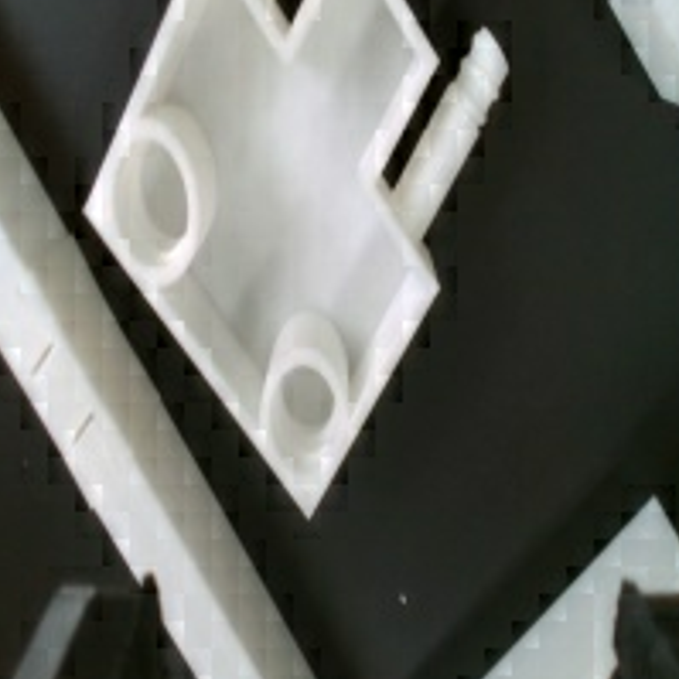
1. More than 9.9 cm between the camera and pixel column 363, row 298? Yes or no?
Yes.
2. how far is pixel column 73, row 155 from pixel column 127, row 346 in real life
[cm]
Close to 4.7 cm.
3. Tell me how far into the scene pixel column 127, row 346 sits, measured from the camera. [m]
Maybe 0.228 m.
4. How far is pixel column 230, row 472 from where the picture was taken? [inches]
Around 9.4 in.
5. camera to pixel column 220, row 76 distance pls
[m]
Pixel column 220, row 76 sits about 0.205 m away.
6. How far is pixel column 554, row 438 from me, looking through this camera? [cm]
23.1 cm from the camera.
